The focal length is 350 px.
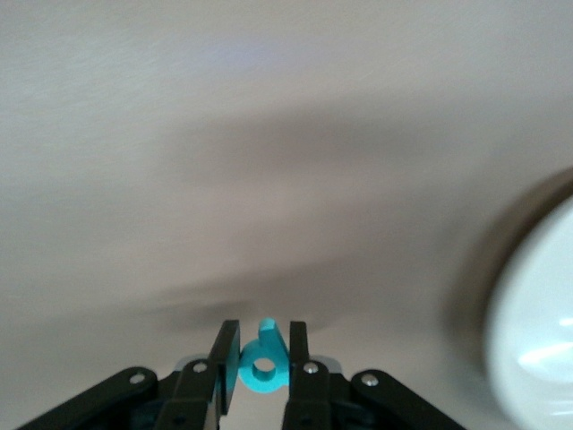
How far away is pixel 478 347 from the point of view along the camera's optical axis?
224 mm

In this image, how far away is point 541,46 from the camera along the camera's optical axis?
0.568 ft

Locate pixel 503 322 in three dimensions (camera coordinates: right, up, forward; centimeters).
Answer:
(12.9, -6.4, 20.6)

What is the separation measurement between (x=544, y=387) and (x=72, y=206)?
1.033ft

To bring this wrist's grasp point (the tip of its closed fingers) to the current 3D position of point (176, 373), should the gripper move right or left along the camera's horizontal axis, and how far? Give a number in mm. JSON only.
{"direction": "left", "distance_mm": 29}

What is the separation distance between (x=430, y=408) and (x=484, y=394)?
18.4cm

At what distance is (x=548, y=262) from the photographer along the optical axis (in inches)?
8.03

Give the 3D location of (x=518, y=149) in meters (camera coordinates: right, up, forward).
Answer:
(0.126, 0.037, 0.188)

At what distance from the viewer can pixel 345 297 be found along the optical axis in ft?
0.665

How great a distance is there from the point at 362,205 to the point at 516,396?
170 millimetres

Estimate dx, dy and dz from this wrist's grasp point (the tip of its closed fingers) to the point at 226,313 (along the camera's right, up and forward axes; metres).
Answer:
(-0.025, 0.004, 0.033)

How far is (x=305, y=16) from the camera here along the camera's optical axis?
0.516ft

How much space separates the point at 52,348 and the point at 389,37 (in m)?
0.240

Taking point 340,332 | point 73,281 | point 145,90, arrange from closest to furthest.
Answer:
1. point 145,90
2. point 73,281
3. point 340,332

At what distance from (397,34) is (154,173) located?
0.442 ft

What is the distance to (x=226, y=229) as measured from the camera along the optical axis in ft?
0.598

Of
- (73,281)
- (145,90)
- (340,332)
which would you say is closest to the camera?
(145,90)

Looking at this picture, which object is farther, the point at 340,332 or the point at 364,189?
the point at 340,332

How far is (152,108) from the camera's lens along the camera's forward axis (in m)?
0.161

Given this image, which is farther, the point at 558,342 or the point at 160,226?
the point at 558,342

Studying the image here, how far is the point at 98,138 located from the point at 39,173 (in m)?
0.033

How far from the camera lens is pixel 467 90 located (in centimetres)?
17.6

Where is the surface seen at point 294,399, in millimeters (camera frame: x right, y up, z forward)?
(1, -50, 95)

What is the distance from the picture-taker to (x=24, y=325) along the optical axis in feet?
0.606

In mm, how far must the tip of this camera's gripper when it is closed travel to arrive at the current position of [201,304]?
49

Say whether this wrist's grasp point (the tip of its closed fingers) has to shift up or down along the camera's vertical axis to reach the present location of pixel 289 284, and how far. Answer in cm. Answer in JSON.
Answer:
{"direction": "up", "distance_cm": 2.1}
